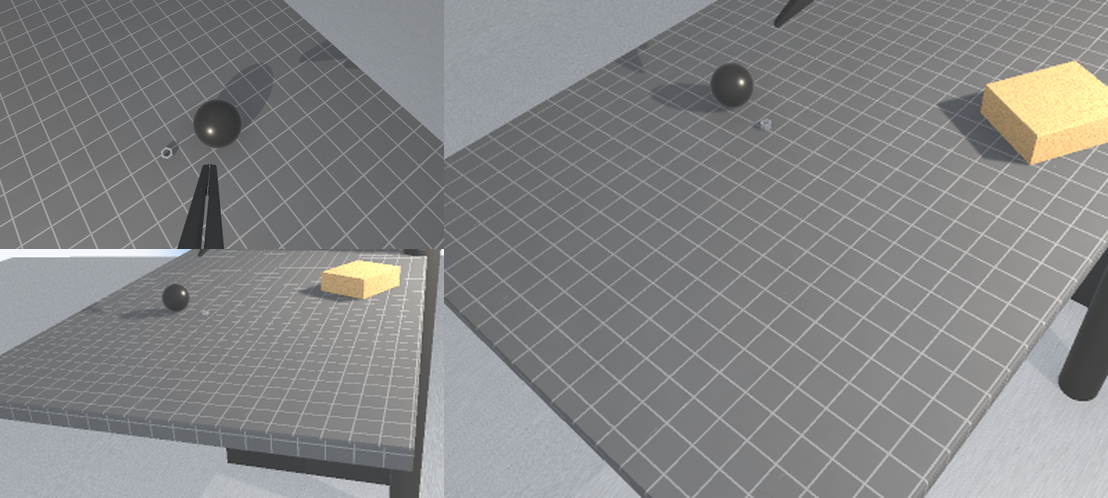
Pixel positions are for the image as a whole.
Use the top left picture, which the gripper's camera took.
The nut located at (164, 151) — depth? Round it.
Close to 0.26 meters.
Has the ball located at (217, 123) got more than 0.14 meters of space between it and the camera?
Yes.
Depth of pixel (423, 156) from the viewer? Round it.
0.26 meters from the camera.
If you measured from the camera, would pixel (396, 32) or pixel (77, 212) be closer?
pixel (77, 212)
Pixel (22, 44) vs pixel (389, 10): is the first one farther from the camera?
No.
